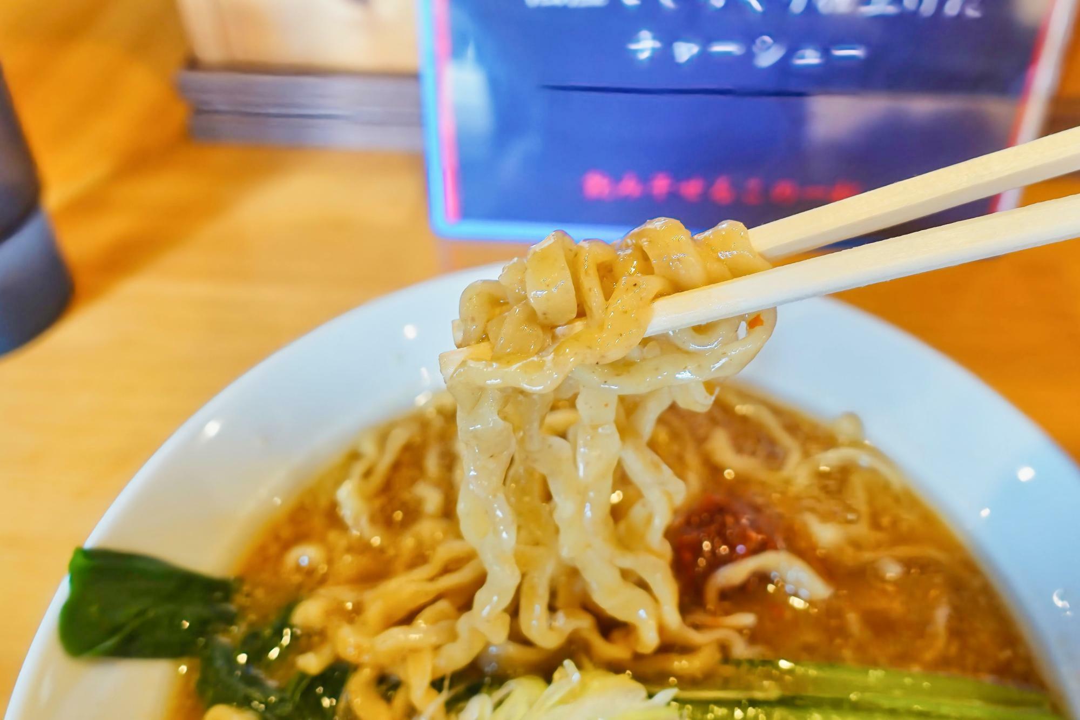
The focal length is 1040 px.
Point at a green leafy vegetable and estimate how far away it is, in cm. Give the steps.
Position in the image: (139, 606)
Edge pixels: (63, 604), (234, 611)
Span in the image = √((234 - 63)² + (611 - 604)²) = 171 px
Physical span ≈ 3.7 cm
Depth = focal length · physical span / span in the image = 1040 · 3.7 / 171 = 22.5 cm
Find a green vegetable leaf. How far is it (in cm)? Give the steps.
Position in the image: (853, 693)
Edge pixels: (678, 693), (1047, 699)
Span in the image = √((1047 - 678)² + (699 - 693)²) = 369 px
Physical span ≈ 8.2 cm
Depth = focal length · physical span / span in the image = 1040 · 8.2 / 369 = 23.1 cm
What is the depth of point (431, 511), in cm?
26.9
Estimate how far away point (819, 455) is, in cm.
27.4
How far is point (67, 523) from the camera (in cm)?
25.8
